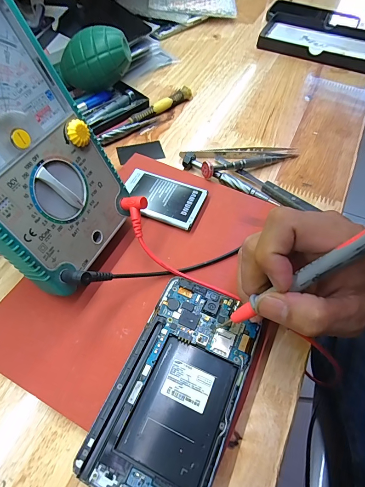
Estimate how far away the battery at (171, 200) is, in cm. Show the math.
Opposite edges: (124, 183), (201, 209)
Actual size ≈ 7.8 cm
Size in the image = √((201 − 124)² + (209 − 183)²) = 81 px
Focal length ≈ 300 px
Distance = focal length × actual size ÷ size in the image = 300 × 7.8 ÷ 81 = 28.9 cm
